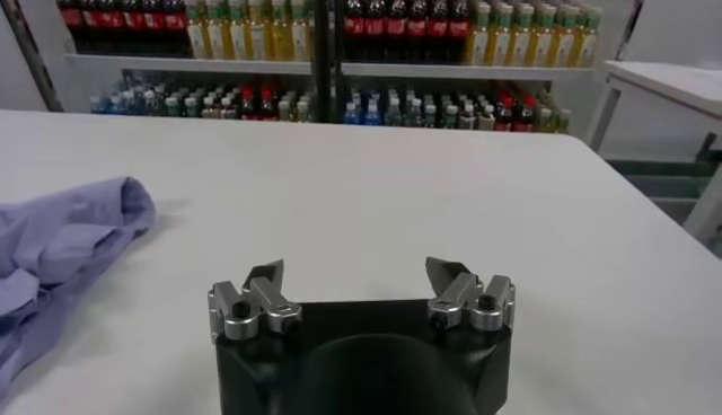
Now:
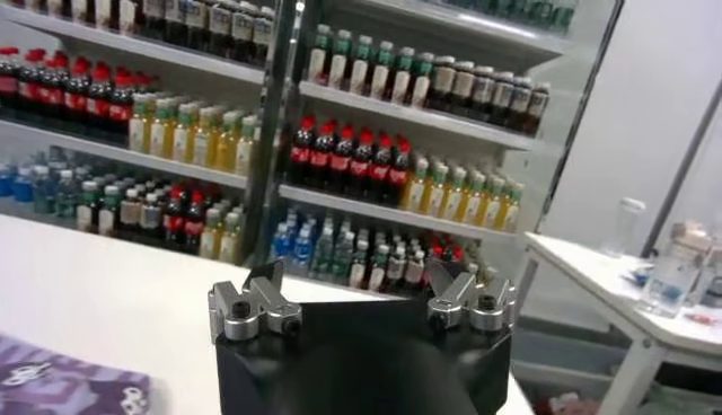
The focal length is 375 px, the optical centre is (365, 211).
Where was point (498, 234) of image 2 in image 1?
[572, 70]
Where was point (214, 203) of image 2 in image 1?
[282, 96]
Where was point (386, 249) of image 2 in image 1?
[454, 109]
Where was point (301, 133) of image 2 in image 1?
[352, 3]
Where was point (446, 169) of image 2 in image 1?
[510, 9]
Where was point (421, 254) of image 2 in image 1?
[490, 107]
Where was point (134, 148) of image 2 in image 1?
[198, 55]
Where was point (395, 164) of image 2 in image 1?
[454, 15]
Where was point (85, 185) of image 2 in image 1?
[167, 102]
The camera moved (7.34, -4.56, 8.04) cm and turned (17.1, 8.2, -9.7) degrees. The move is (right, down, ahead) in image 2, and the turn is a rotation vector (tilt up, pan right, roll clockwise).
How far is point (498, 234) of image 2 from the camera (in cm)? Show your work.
Match in image 1: (572, 70)
Lens distortion: small
Corrected for the turn = (572, 70) rotated by (-17.1, -8.2, 9.7) degrees = (508, 221)
Shift in y = 221 - 234 = -13 px
Pixels from centre = 221 - 211 = 10 px
Depth = (focal length * move down - pixels from centre * move ahead) / shift = (375 * (-4.56) - 10 * 8.04) / (-13) = (-1710 - 80.4) / (-13) = -1790.4 / (-13) = 137.7 cm
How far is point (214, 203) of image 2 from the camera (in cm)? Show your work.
Match in image 1: (282, 96)
Lens distortion: small
Corrected for the turn = (282, 96) rotated by (-17.1, -8.2, 9.7) degrees = (240, 192)
Shift in x = 240 - 214 = 26 px
Pixels from centre = 240 - 365 = -125 px
Depth = (focal length * move right - pixels from centre * move ahead) / shift = (375 * 7.34 - (-125) * 8.04) / 26 = (2752.5 - (-1005)) / 26 = 3757.5 / 26 = 144.5 cm
